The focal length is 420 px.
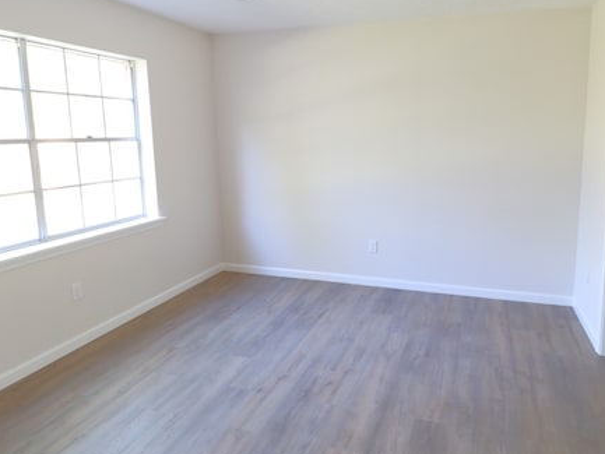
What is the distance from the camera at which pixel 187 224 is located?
4.35m

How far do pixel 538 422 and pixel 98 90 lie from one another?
12.4 ft

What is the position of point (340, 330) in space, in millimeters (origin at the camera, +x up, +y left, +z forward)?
(-810, -312, 3379)

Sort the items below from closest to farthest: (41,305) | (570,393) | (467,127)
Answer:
(570,393), (41,305), (467,127)

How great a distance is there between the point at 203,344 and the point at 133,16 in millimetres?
2630

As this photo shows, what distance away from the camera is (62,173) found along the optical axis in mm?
3256

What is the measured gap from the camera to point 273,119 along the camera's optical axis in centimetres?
432

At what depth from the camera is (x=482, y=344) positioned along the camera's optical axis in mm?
3026

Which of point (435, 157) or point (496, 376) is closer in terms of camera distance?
point (496, 376)

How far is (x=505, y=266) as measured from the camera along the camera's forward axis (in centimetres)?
371

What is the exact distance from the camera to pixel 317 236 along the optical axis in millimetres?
4401

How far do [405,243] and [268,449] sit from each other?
2.39m

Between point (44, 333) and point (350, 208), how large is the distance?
2.59 meters

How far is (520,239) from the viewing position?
3.60 metres

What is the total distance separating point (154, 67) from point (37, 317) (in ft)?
7.03

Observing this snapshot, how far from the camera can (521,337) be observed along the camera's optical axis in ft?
10.1

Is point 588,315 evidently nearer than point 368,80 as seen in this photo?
Yes

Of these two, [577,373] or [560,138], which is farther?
[560,138]

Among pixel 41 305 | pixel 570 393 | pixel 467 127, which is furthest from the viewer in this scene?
pixel 467 127

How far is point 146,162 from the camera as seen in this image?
390 centimetres

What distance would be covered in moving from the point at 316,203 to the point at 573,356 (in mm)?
2586

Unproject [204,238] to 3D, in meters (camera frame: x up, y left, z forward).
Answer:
(-0.11, 1.00, 4.62)

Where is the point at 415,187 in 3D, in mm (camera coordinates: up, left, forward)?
(372, -1076, 3880)
